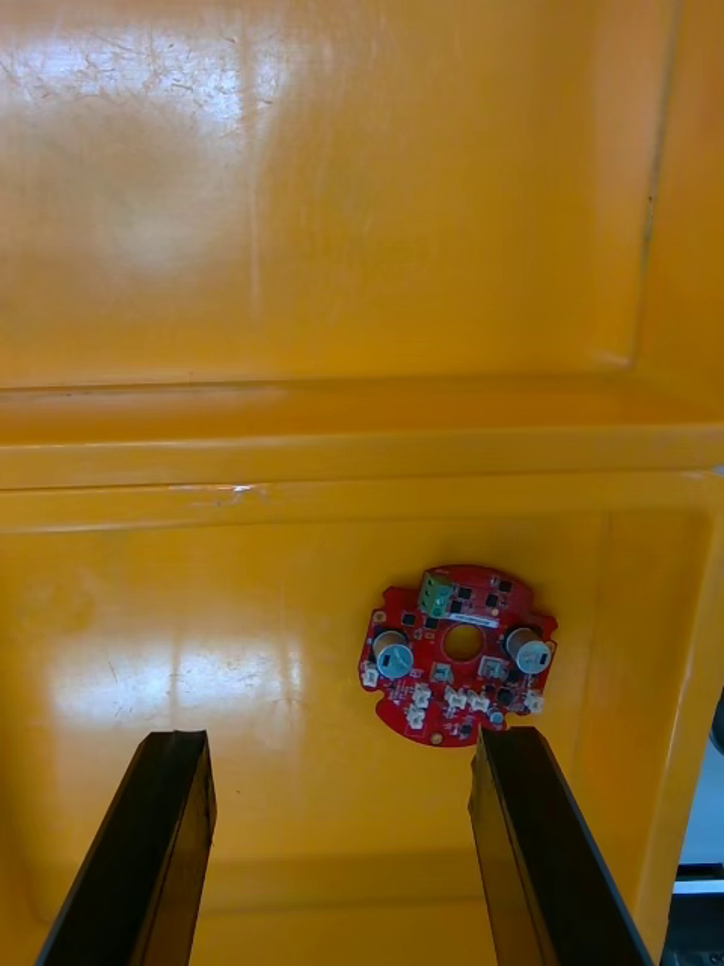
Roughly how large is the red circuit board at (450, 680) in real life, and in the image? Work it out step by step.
Real span ≈ 9.1 cm
Endpoints: (435, 745), (479, 566)
Apparent span = √((479 - 435)² + (745 - 566)²) = 184 px
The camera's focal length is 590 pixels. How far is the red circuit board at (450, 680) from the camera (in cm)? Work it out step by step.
Depth = focal length · real span / apparent span = 590 · 9.1 / 184 = 29.2 cm
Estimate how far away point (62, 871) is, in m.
0.324
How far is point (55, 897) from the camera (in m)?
0.329
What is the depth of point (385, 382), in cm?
24.1
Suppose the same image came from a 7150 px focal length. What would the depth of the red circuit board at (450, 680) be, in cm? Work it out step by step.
Depth = focal length · real span / apparent span = 7150 · 9.1 / 184 = 353.6 cm
